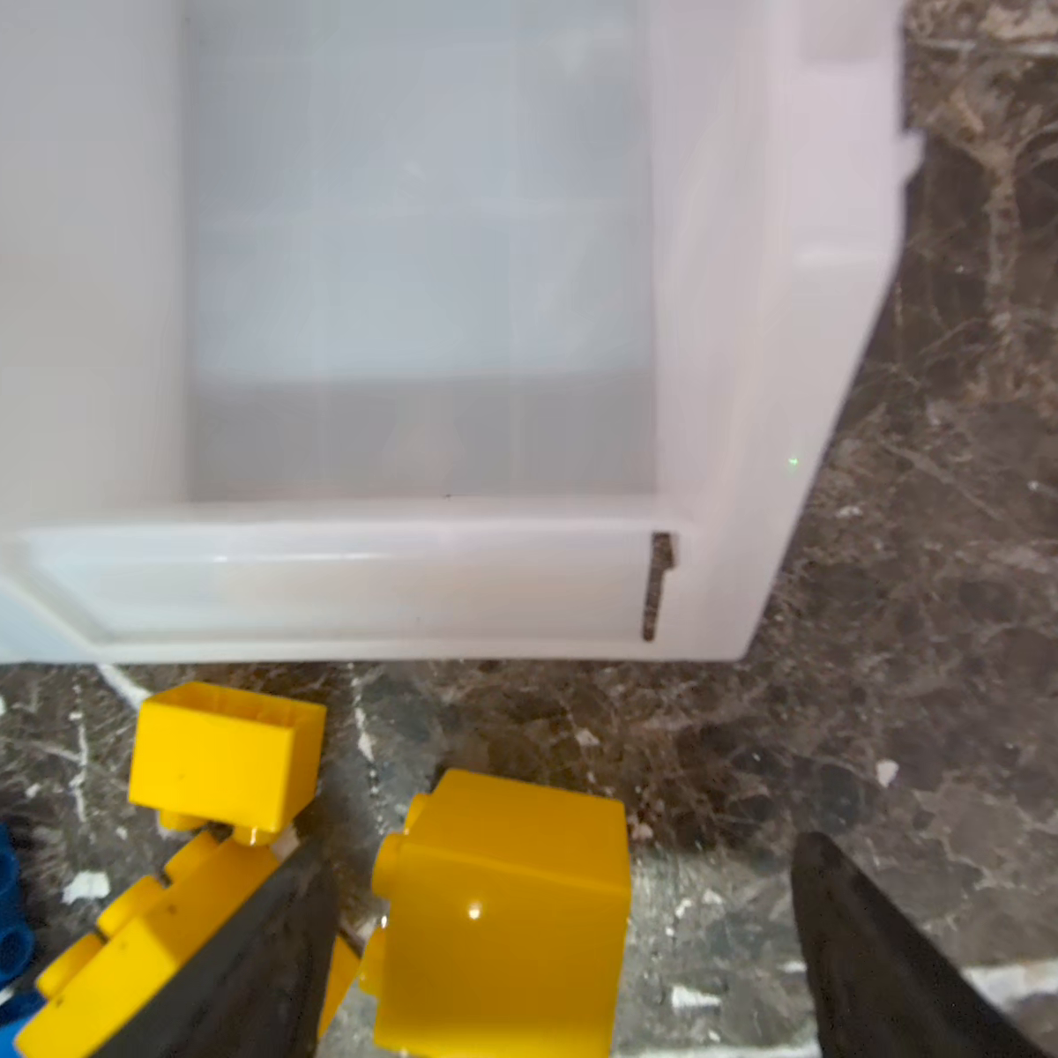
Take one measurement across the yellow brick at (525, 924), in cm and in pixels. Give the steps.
Real size: about 3.8 cm
Opposite edges: (389, 906), (625, 938)
Size in the image = sqrt((625 - 389)^2 + (938 - 906)^2) = 238 px
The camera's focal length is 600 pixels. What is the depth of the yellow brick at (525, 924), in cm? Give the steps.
Depth = focal length * real size / size in the image = 600 * 3.8 / 238 = 9.6 cm
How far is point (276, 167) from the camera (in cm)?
12.5
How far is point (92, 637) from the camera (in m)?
0.10
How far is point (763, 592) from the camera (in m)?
0.08
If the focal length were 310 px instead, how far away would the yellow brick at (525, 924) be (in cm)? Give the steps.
Depth = focal length * real size / size in the image = 310 * 3.8 / 238 = 4.9 cm
